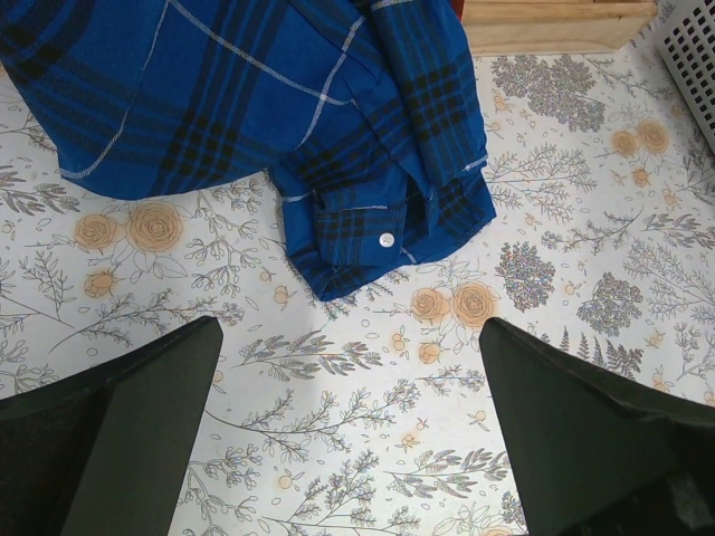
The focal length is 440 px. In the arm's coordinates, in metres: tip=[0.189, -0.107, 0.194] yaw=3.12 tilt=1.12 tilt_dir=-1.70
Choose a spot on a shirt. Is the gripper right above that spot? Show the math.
Shirt: at (160, 97)
Where the gripper would land: (299, 353)
Gap right in the image ≈ -0.084 m
Gap up in the image ≈ 0.116 m
Image right, in the arm's axes = (cos(yaw), sin(yaw)) = (cos(3.12), sin(3.12)) = (-1.000, 0.022)
Image up, in the arm's axes = (-sin(yaw), cos(yaw)) = (-0.022, -1.000)
Move = gap right * image right + gap up * image up = -0.084 * (-1.000, 0.022) + 0.116 * (-0.022, -1.000) = (0.081, -0.118) m
New position = tip + move = (0.189, -0.107) + (0.081, -0.118) = (0.270, -0.225) m
Length of the move = sqrt(0.081^2 + (-0.118)^2) = 0.143 m
Lined up (within 0.02 m)? 0.143 >= 0.02, so no
